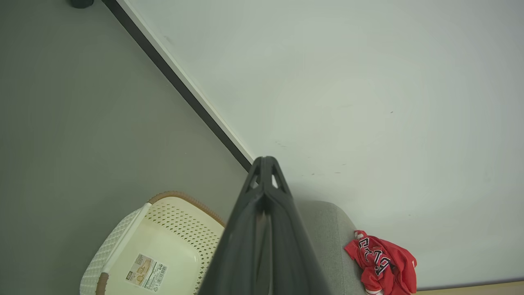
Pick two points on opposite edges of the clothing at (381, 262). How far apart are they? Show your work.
Real span ≈ 17.7 cm
Edges: (356, 262), (416, 262)
Apparent span = 416 − 356 = 60 px
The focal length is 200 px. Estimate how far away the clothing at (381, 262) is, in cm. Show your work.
Distance = focal length × real span ÷ apparent span = 200 × 17.7 ÷ 60 = 59.0 cm
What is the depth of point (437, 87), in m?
0.542
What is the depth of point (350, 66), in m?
0.549
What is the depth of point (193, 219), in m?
0.463
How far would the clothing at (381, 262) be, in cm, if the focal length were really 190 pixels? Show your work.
Distance = focal length × real span ÷ apparent span = 190 × 17.7 ÷ 60 = 56.0 cm
